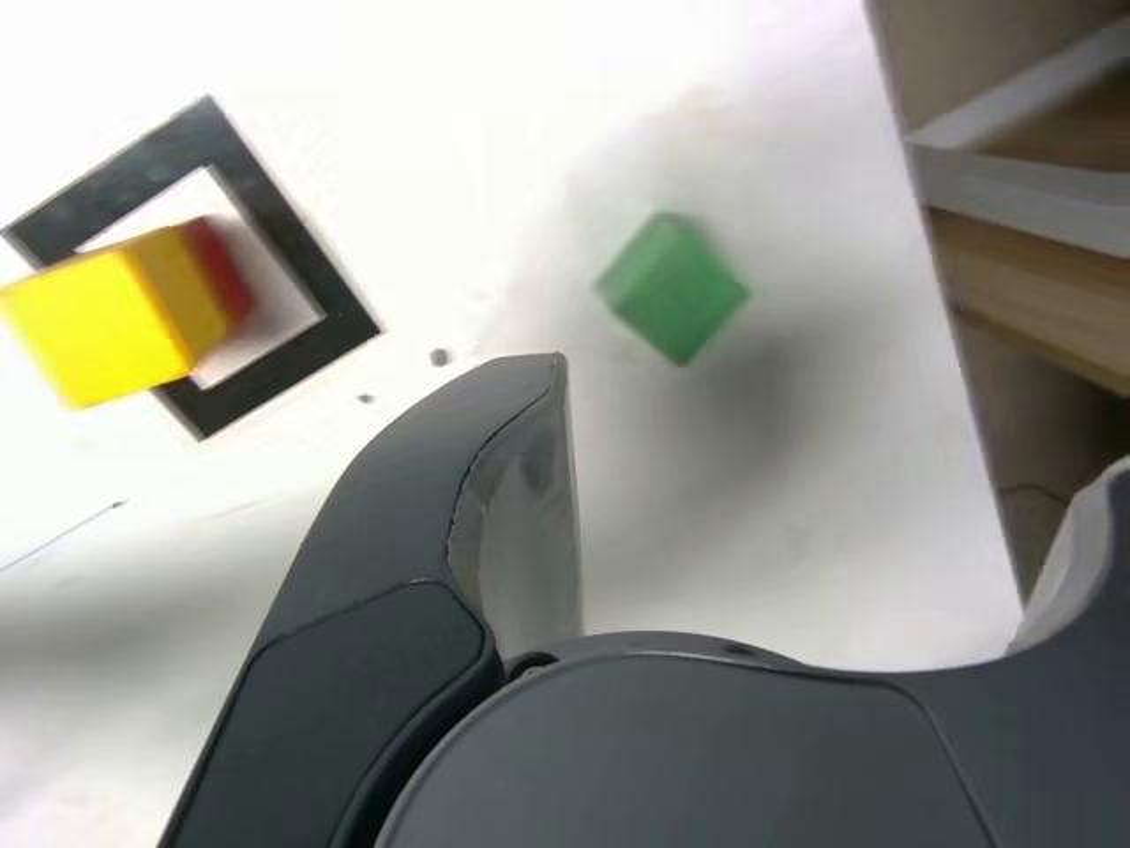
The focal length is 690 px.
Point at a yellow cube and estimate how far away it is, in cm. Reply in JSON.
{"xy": [115, 322], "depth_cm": 20.0}
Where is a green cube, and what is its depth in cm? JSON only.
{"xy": [668, 287], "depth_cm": 26.0}
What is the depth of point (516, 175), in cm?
27.3
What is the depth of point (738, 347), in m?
0.319
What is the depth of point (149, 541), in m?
0.323
